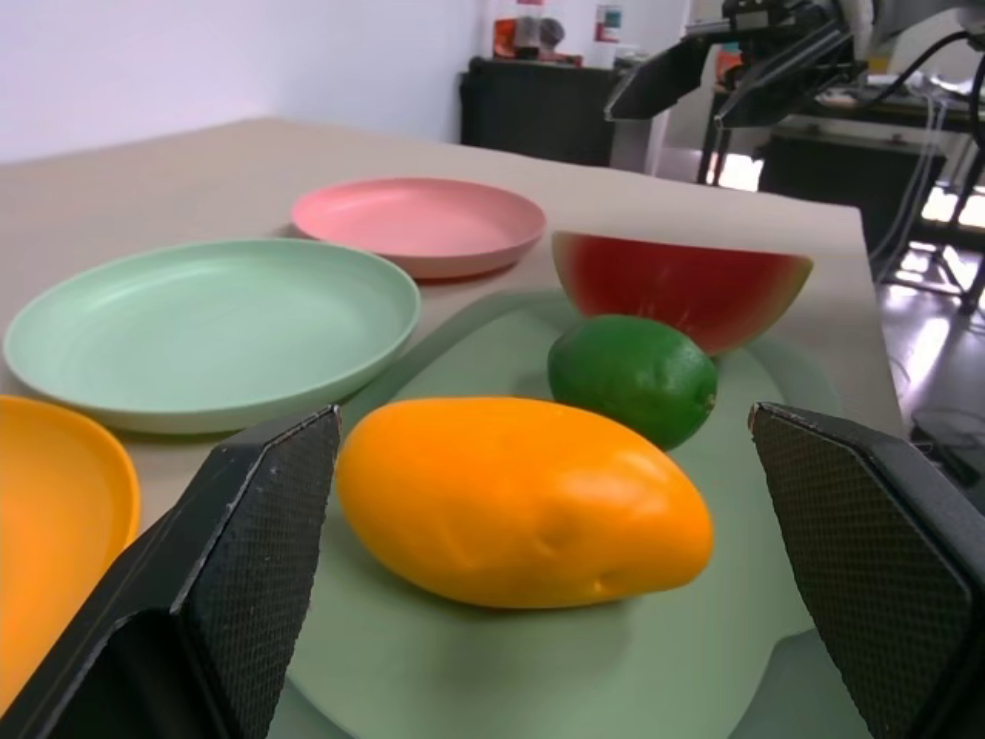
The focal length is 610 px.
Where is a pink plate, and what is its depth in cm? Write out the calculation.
Position in the image: (484, 222)
Edge pixels: (299, 228), (545, 228)
Size in pixels = 545 - 299 = 246 px
Actual size: about 18.3 cm
Depth = focal length * actual size / size in pixels = 610 * 18.3 / 246 = 45.4 cm
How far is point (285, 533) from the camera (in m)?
0.076
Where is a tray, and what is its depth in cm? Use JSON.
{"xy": [402, 662], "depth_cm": 16.3}
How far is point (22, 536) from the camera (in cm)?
19.8
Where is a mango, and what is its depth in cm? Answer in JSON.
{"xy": [494, 501], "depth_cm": 15.3}
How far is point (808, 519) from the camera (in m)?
0.083
